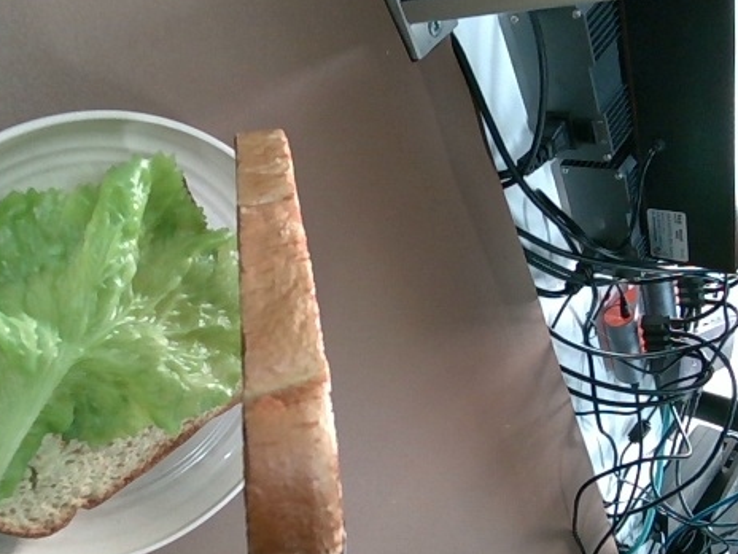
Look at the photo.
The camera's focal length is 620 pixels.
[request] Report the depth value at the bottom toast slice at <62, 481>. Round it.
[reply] 10 in
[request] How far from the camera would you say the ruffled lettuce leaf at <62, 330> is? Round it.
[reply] 9 in
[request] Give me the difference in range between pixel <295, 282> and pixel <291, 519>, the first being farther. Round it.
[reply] 1 in
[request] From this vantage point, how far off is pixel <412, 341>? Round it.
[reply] 17 in
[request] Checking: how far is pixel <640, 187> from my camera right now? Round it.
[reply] 19 in
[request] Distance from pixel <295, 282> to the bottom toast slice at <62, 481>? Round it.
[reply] 7 in
